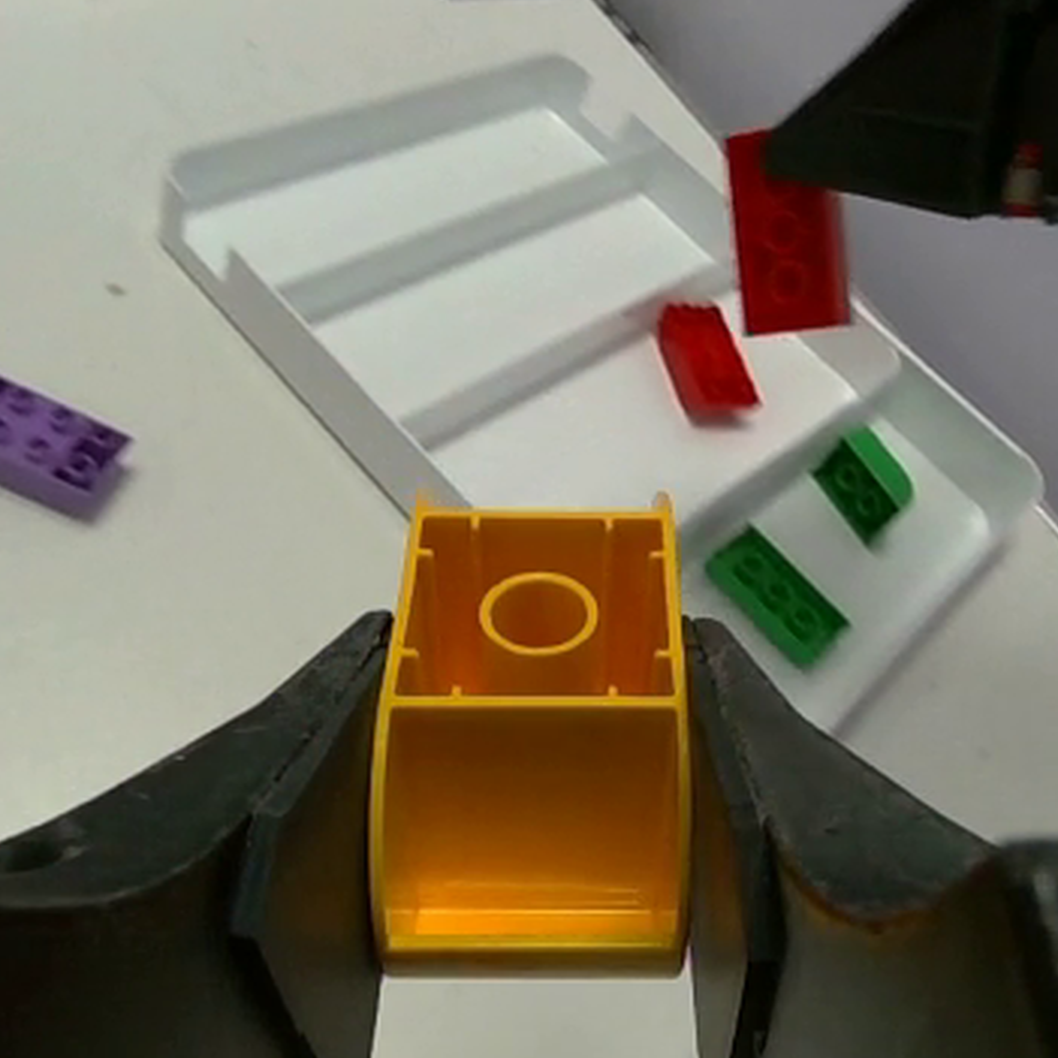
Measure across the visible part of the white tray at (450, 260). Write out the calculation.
True span ~ 37.3 cm
Opposite edges: (298, 124), (908, 644)
Span in pixels = sqrt((908 - 298)**2 + (644 - 124)**2) = 802 px
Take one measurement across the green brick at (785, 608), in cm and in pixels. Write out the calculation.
True span ~ 6.4 cm
Opposite edges: (723, 545), (827, 650)
Span in pixels = sqrt((827 - 723)**2 + (650 - 545)**2) = 148 px
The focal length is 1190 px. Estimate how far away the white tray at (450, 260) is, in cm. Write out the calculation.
Distance = focal length * true span / span in pixels = 1190 * 37.3 / 802 = 55.3 cm
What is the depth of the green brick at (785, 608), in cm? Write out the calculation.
Distance = focal length * true span / span in pixels = 1190 * 6.4 / 148 = 51.5 cm
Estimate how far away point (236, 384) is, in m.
0.491
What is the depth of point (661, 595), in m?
0.138
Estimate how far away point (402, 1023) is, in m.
0.371
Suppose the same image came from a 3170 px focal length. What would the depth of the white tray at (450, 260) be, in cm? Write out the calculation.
Distance = focal length * true span / span in pixels = 3170 * 37.3 / 802 = 147.4 cm
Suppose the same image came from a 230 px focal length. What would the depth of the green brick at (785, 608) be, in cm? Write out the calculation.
Distance = focal length * true span / span in pixels = 230 * 6.4 / 148 = 9.9 cm
